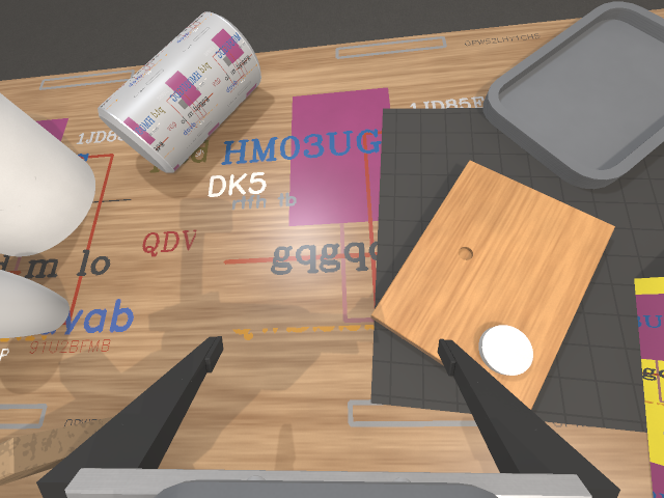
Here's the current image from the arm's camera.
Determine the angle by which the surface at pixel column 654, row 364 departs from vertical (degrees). About 38°.
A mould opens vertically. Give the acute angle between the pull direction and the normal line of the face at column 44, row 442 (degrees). About 90°.
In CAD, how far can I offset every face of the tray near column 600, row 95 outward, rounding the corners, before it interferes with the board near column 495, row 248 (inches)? About 1.1 in.
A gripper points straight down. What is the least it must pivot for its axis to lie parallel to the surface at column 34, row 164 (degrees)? About 3°.
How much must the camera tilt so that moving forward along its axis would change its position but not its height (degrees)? About 69°.
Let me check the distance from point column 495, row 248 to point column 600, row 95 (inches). About 6.9 in.
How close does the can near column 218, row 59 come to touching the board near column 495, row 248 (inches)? About 7.5 in.
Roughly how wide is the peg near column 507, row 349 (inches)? About 1.1 in.
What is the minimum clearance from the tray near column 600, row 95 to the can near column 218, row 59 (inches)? About 7.6 in.
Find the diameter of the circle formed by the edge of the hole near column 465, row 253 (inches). About 0.4 in.
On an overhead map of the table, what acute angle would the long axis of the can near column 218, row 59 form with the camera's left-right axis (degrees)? About 54°.
